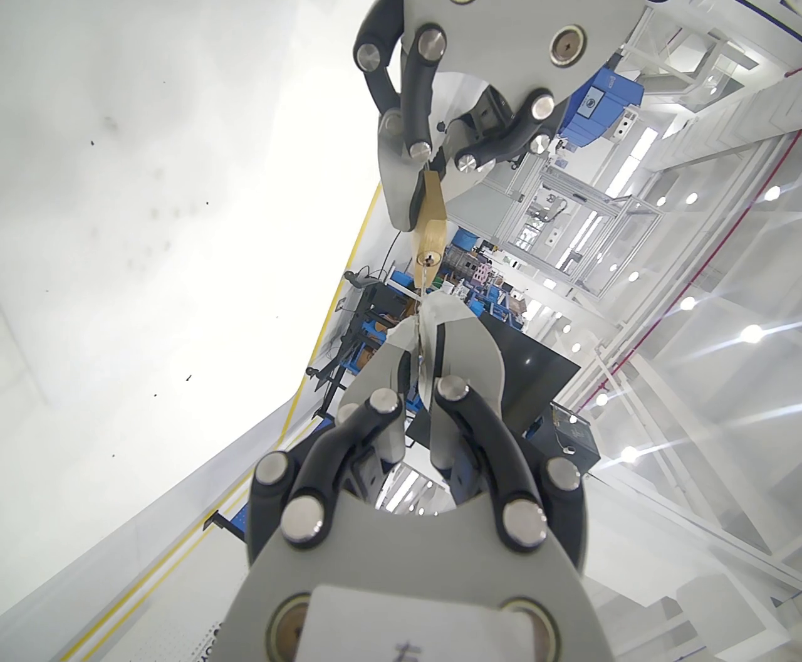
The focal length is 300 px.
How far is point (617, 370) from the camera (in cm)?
476.4
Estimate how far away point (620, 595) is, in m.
2.86
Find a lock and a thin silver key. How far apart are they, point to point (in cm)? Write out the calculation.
Lock: at (432, 233), depth ≈ 12.7 cm
Thin silver key: at (425, 279), depth ≈ 14.4 cm
Offset in the image plane ≈ 1.8 cm
Depth offset = 14.4 − 12.7 = 1.7 cm
Distance = √(offset in the image plane² + depth offset²) = √(1.8² + 1.7²) = 2.5 cm
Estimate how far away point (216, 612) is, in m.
1.86
